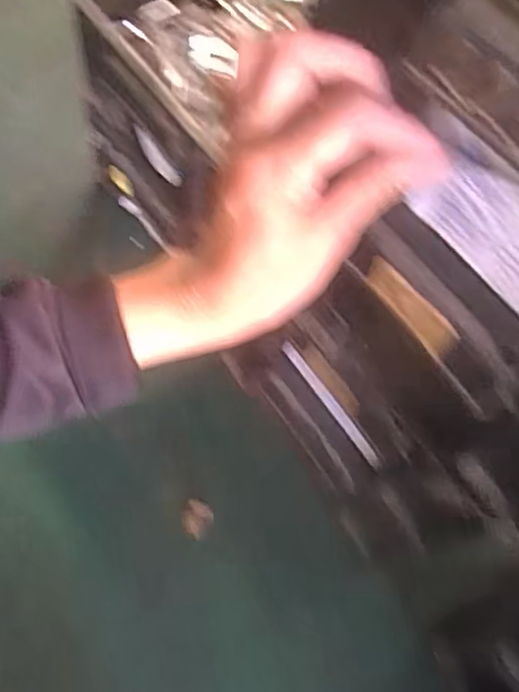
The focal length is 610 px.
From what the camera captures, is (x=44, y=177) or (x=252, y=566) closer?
(x=252, y=566)

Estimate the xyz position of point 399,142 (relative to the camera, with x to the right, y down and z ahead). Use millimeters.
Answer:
(51, -77, 240)

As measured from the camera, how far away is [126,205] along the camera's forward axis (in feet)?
1.995

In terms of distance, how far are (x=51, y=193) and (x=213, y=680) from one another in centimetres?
52.0

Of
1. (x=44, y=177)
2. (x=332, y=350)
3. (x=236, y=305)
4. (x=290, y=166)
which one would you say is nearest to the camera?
(x=290, y=166)

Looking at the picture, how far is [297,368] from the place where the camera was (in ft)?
1.609

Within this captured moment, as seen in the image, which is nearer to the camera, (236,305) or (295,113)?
(295,113)

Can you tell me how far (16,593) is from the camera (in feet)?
1.638

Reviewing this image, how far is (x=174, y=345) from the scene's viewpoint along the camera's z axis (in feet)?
0.941

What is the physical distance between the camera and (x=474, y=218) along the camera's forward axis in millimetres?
266

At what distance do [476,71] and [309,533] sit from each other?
1.420 feet

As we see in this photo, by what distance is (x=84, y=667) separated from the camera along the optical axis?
49.4 centimetres

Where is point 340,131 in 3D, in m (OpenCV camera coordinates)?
(0.028, -0.079, 0.232)

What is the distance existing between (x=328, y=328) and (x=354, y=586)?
26.2 cm

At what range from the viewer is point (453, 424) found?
1.178 ft

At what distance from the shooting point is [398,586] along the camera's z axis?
0.531 metres

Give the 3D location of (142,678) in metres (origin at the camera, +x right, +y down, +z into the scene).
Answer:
(-0.101, 0.280, 0.499)

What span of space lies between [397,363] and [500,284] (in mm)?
109

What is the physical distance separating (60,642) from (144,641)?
0.072m

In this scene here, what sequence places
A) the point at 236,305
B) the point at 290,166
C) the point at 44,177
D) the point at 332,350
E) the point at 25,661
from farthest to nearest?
the point at 44,177 → the point at 25,661 → the point at 332,350 → the point at 236,305 → the point at 290,166

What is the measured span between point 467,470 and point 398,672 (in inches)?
10.43

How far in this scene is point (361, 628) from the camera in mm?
532

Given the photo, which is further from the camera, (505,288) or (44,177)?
(44,177)
